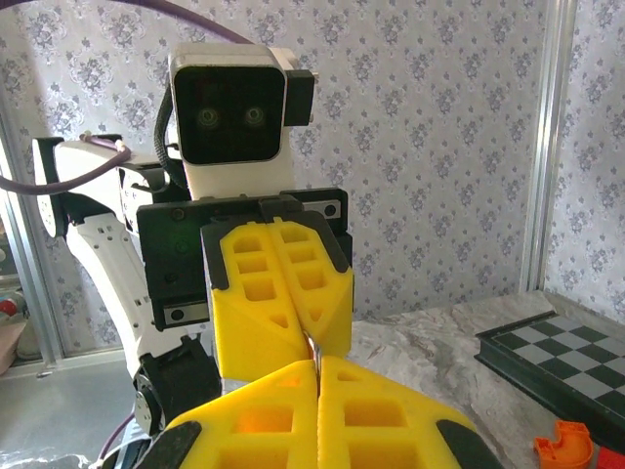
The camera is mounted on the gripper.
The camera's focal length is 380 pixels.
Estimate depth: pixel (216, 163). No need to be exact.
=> approximately 17 cm
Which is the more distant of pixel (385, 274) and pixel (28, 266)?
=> pixel (385, 274)
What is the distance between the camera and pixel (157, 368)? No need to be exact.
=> approximately 40 cm
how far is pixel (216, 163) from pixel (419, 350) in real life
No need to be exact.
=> approximately 59 cm
